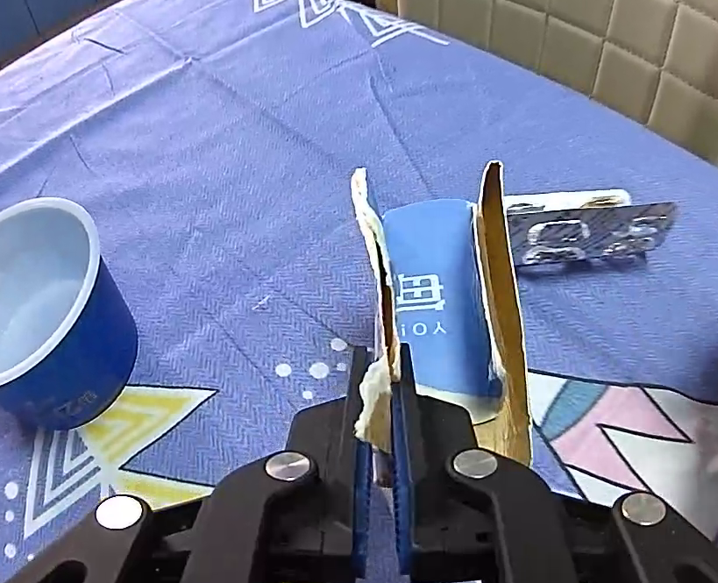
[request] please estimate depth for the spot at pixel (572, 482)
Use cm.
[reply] It's about 15.7 cm away.
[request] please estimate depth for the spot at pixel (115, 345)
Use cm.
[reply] It's about 18.4 cm away.
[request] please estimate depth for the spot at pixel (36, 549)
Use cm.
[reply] It's about 15.6 cm away.
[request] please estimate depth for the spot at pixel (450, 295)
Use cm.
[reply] It's about 12.8 cm away.
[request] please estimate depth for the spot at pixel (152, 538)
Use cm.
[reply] It's about 7.0 cm away.
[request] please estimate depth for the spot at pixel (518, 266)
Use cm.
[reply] It's about 20.8 cm away.
